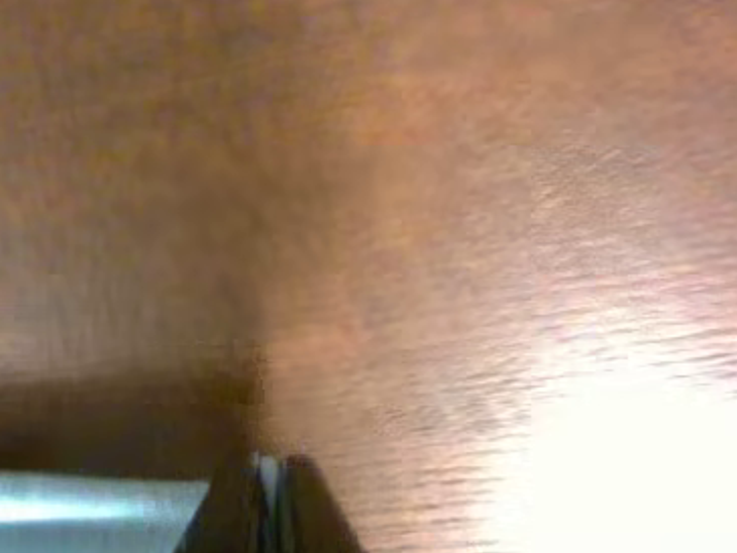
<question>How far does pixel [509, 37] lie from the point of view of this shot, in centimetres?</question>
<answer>Approximately 9.8 centimetres</answer>
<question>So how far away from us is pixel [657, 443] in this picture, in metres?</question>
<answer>Approximately 0.115 metres</answer>
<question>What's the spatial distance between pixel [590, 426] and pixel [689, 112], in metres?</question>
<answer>Approximately 0.051 metres</answer>
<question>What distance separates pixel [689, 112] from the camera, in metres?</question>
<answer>Approximately 0.102 metres</answer>
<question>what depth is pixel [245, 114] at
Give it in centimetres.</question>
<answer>Approximately 9.9 centimetres</answer>
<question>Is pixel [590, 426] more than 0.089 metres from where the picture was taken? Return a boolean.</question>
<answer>True</answer>
